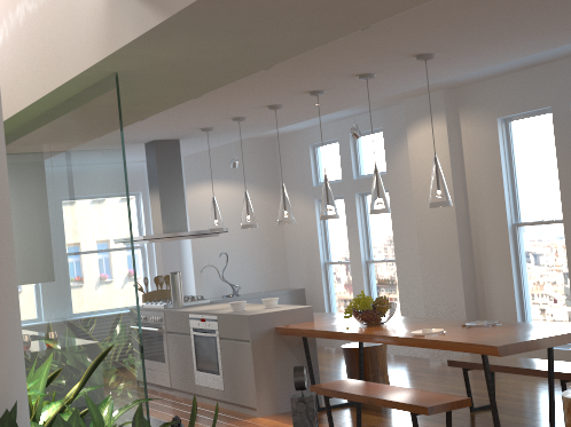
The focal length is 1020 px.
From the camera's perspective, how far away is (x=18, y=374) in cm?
362

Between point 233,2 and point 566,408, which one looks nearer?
point 233,2

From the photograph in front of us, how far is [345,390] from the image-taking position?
675 cm

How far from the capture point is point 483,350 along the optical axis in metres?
5.93

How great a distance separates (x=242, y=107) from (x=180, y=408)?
2.80m

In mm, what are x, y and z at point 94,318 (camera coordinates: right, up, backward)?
(-951, -527, -5172)

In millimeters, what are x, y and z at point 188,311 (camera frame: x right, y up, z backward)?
(-885, -905, -9439)

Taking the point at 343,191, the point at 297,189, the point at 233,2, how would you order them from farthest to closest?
the point at 297,189 > the point at 343,191 > the point at 233,2

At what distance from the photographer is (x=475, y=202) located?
972 centimetres

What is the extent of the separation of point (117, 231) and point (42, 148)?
1.29 metres

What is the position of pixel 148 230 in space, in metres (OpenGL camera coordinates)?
(-1.73, -0.22, -13.07)

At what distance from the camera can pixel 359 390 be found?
6686 millimetres

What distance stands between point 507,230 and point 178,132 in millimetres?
3259

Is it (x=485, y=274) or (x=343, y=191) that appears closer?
(x=485, y=274)

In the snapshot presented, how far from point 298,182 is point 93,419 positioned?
8737 mm

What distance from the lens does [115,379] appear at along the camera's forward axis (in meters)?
4.95

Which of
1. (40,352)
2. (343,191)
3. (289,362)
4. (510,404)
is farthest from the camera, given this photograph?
(343,191)

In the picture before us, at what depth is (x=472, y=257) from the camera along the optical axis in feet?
32.2

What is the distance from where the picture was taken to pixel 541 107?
878 centimetres

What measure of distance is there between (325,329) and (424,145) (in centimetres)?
307

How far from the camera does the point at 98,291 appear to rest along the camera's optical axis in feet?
16.7

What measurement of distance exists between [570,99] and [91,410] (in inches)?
219

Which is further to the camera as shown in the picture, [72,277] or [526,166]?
[526,166]
